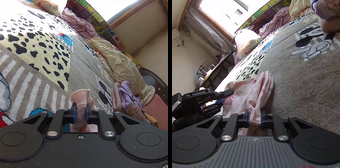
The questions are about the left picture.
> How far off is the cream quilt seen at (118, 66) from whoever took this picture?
854 millimeters
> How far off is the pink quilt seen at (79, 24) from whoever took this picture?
1000 millimeters
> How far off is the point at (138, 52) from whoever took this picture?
1729 millimeters
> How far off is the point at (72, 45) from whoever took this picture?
532 millimeters
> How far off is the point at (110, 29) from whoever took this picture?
1393 millimeters
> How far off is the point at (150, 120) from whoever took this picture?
438 millimeters
